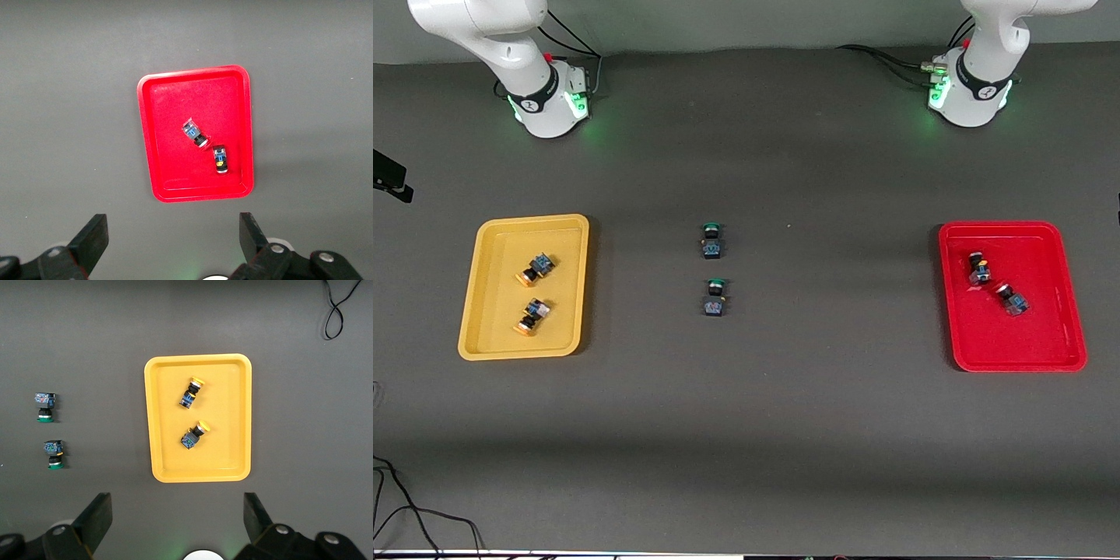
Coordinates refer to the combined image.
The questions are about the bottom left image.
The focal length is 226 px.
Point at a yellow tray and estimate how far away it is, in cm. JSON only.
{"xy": [165, 396], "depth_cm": 59.6}
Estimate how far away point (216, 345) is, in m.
0.57
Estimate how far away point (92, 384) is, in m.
0.60
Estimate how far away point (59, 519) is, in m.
0.69
